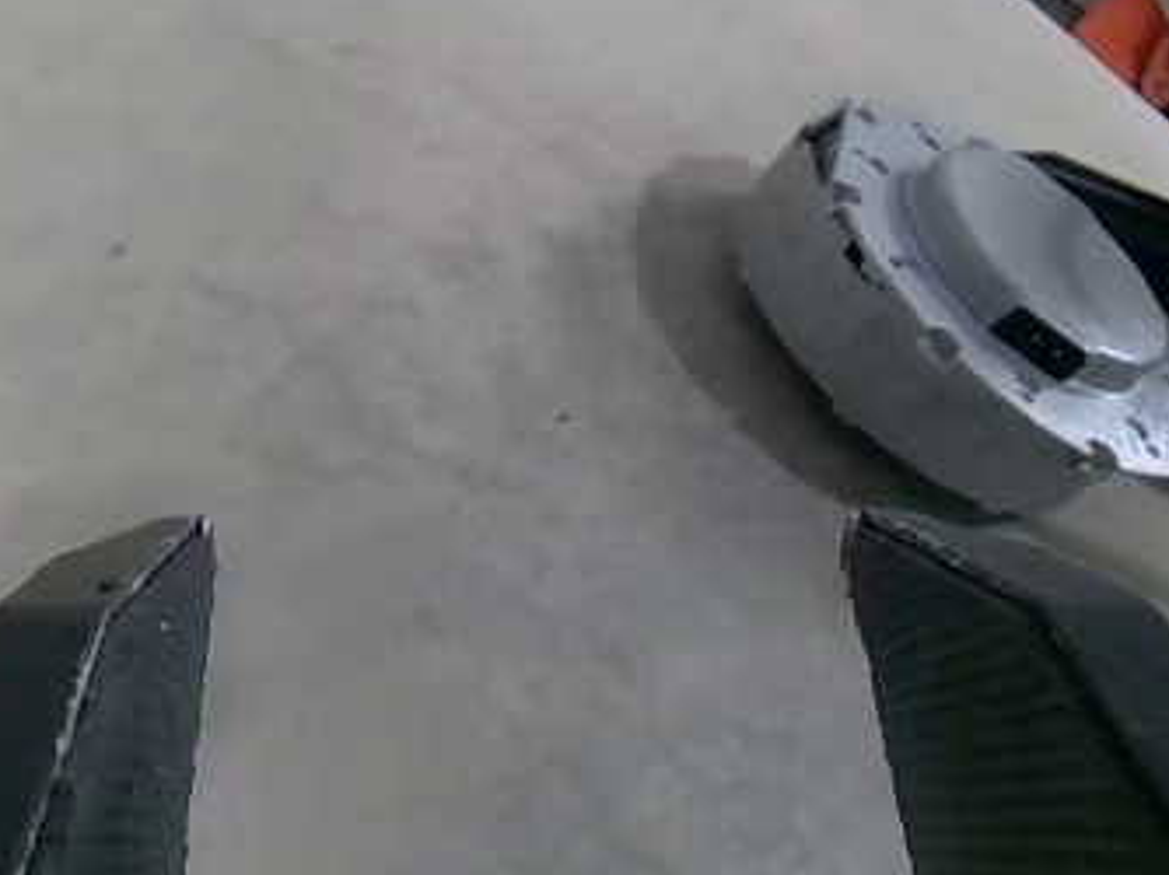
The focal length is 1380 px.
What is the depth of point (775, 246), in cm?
25.5
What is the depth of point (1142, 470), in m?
0.235
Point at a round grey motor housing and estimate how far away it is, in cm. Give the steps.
Location: (946, 292)
Edge pixels: (795, 144), (1121, 470)
Size in the image = sqrt((1121 - 795)^2 + (470 - 144)^2) = 461 px
Actual size ≈ 8.2 cm
Distance from the camera = focal length * actual size / size in the image = 1380 * 8.2 / 461 = 24.5 cm
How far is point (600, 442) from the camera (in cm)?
21.5
